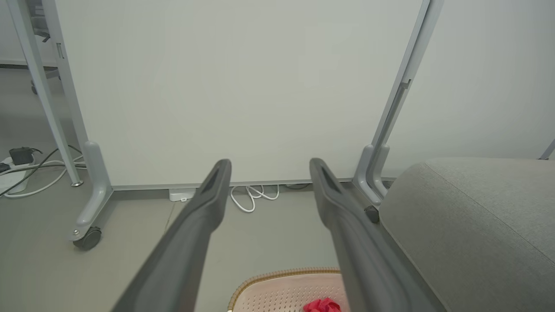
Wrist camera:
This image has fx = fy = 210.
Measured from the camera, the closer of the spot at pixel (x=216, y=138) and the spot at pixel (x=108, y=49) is the spot at pixel (x=108, y=49).
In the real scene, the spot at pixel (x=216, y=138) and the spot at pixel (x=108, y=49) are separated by 14.1 inches, point to point.
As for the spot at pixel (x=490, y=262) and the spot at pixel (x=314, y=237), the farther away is the spot at pixel (x=314, y=237).
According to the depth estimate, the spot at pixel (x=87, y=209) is 23.3 inches from the camera.
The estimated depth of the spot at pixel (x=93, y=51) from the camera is 19.8 inches.
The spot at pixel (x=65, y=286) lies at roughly 18.8 inches from the camera.
